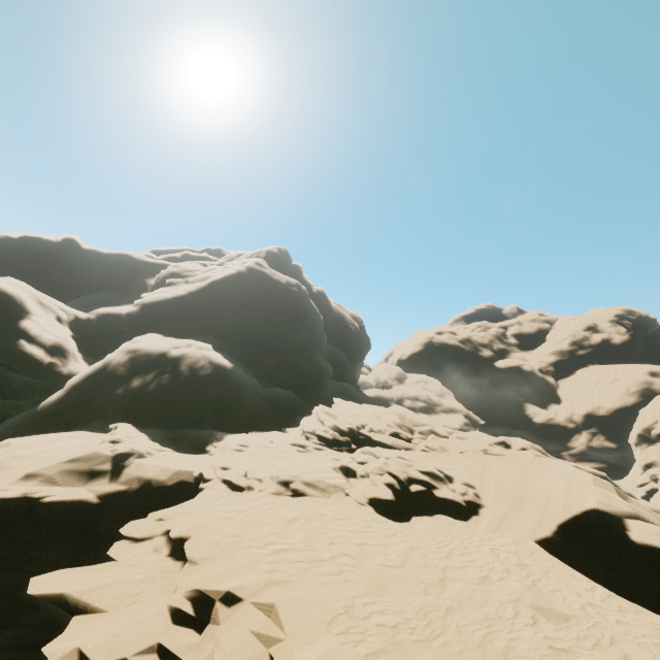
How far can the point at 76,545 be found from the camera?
13.8m

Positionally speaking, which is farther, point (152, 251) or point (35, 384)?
point (152, 251)

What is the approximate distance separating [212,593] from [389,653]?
9.21ft

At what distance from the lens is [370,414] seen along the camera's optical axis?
2303cm

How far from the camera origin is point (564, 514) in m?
9.62

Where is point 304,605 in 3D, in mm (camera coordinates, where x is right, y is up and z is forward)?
(-340, -3709, 4438)

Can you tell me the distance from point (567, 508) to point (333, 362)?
46594mm

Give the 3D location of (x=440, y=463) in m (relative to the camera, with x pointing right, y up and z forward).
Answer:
(5.08, -6.12, 15.13)

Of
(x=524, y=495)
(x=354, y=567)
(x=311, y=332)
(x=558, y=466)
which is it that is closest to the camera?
(x=354, y=567)

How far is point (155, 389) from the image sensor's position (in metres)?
22.4

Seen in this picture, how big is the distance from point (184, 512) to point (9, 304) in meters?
22.3

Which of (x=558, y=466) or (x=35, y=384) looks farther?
(x=35, y=384)

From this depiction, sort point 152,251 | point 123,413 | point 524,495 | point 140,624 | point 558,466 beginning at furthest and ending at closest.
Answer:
point 152,251 → point 123,413 → point 558,466 → point 524,495 → point 140,624

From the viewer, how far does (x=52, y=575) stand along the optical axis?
18.9ft

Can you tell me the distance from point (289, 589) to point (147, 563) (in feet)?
12.7

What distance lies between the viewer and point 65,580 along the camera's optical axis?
5.64 metres

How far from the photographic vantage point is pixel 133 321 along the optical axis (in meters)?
32.0

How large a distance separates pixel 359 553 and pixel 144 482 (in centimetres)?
1186

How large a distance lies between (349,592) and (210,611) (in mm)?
2089

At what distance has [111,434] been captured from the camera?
18.1m

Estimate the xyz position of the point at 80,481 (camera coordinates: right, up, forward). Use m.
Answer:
(-10.91, -6.62, 14.45)

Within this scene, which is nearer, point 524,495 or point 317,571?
point 317,571

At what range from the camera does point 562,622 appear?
4.96 metres
